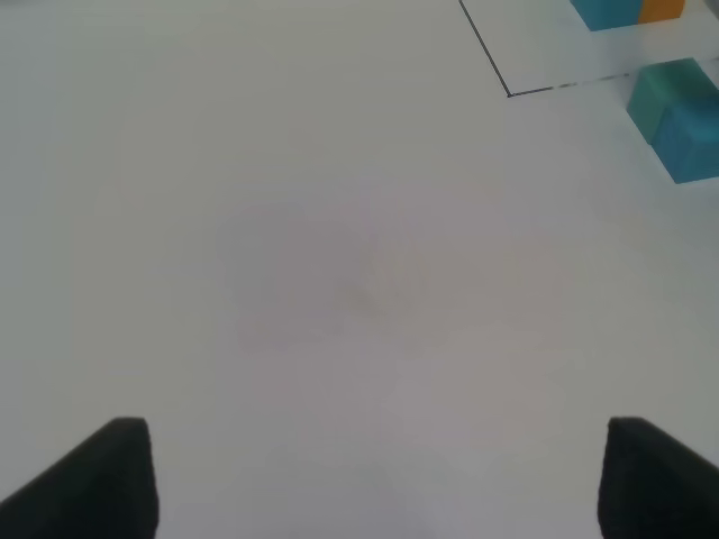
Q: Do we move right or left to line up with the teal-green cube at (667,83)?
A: Right
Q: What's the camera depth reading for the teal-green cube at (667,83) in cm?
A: Roughly 47.7 centimetres
